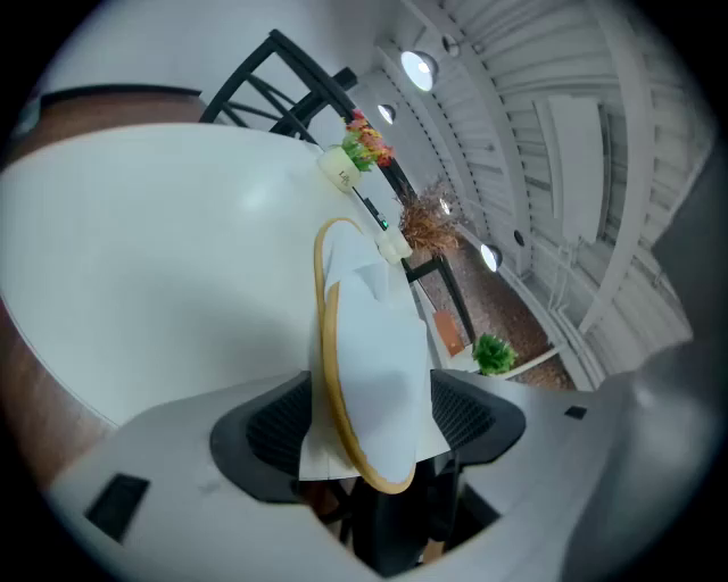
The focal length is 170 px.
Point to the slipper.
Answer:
(377, 342)

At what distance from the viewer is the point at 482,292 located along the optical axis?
3964 mm

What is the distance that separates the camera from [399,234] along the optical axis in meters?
0.469

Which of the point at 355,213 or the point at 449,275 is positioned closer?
the point at 355,213

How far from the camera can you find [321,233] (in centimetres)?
24.1

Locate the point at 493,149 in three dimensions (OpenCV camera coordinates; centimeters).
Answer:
(245.5, -273.0, 229.5)

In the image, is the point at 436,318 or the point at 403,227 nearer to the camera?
the point at 403,227

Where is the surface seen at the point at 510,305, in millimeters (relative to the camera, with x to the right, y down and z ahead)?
(3387, 366, 3340)

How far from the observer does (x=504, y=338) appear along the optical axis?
302.1cm

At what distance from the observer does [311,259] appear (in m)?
0.197

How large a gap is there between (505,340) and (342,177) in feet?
13.782

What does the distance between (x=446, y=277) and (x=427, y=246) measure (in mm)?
739

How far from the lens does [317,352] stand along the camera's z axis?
0.448 ft

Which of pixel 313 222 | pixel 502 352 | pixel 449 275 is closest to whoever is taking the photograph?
pixel 313 222

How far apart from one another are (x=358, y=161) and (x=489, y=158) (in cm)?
416.7

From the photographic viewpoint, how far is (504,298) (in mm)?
3517

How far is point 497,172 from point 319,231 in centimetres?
439.7

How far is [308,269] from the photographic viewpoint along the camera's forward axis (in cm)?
18.5
